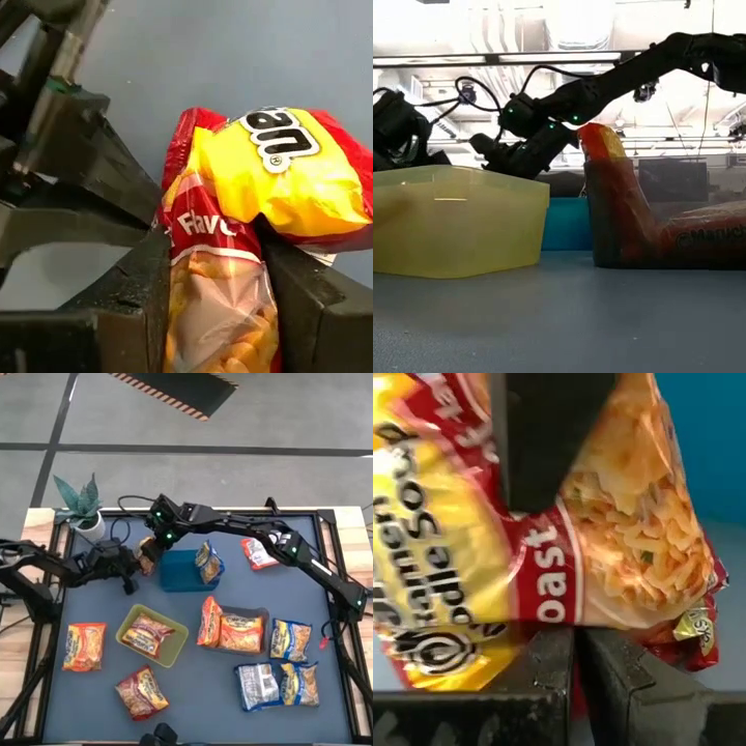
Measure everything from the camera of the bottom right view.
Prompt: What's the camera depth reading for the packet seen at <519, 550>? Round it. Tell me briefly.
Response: 8 cm or so.

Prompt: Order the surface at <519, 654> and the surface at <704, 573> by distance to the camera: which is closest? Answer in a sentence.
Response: The surface at <519, 654> is nearer.

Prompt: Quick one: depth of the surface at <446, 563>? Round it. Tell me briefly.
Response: About 8 cm from the camera.

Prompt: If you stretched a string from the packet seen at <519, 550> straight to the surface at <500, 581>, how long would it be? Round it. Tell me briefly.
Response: Straight line: 1 cm.

